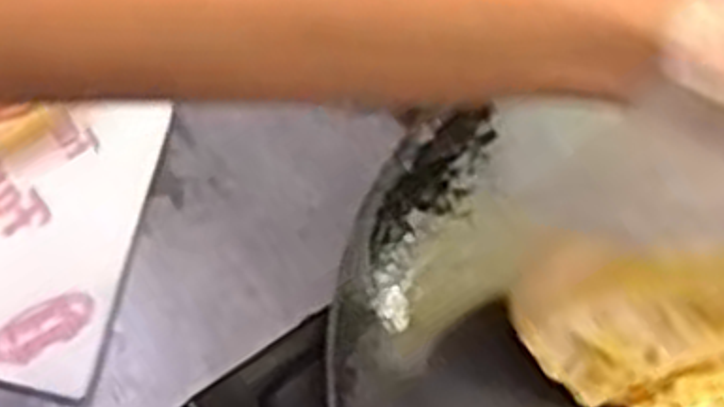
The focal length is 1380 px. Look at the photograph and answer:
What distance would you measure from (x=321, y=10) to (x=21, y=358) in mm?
383

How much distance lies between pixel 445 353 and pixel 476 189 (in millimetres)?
79

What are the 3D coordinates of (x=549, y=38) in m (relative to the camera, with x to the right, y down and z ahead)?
(0.043, -0.038, 0.328)

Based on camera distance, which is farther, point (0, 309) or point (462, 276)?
point (0, 309)

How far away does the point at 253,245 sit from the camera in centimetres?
69.5

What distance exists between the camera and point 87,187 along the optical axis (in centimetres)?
69.2

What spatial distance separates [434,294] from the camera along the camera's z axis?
544 mm

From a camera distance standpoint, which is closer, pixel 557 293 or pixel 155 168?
pixel 557 293

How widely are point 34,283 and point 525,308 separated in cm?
28.4

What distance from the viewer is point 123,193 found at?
2.271 ft

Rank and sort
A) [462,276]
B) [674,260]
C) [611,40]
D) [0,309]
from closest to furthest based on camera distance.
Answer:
[611,40]
[674,260]
[462,276]
[0,309]

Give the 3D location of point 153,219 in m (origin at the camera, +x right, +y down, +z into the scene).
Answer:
(-0.105, 0.008, 0.693)

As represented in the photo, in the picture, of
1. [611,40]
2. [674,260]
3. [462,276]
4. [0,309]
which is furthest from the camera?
[0,309]

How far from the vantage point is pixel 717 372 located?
523mm

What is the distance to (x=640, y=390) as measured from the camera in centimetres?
52.3

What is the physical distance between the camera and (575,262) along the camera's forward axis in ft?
1.564

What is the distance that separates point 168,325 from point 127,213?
0.201 ft

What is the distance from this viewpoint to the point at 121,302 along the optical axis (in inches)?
26.40

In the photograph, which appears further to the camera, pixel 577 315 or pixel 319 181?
pixel 319 181

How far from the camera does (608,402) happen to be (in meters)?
0.523

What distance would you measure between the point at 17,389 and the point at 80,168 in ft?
0.390

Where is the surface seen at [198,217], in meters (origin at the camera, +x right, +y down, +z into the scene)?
(-0.083, 0.007, 0.699)

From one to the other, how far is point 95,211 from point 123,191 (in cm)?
1.8
